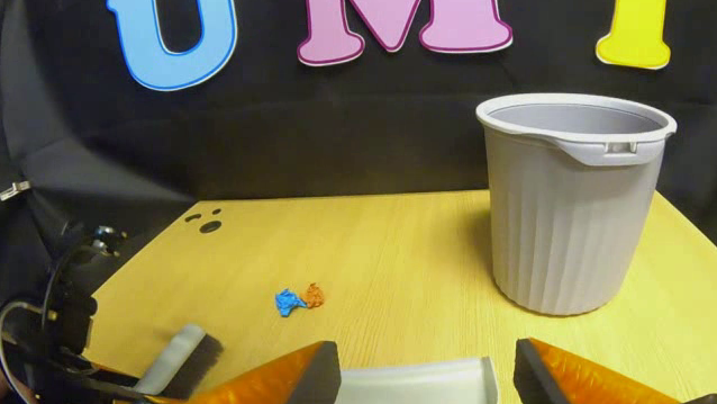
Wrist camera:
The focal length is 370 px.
point [217, 229] z distance from camera: 0.70 metres
point [486, 249] camera distance: 0.51 metres
point [147, 16] z-depth: 0.52 metres
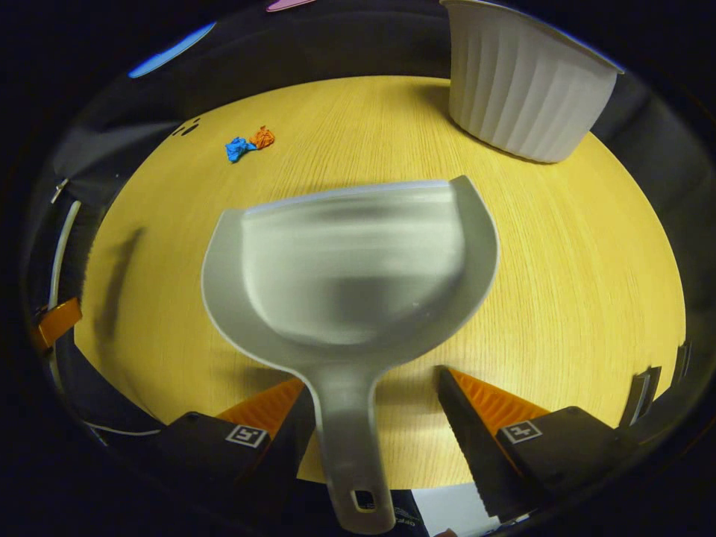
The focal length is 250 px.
point [422, 318] z distance from camera: 0.15 metres
point [283, 233] camera distance: 0.18 metres
point [405, 186] z-depth: 0.17 metres
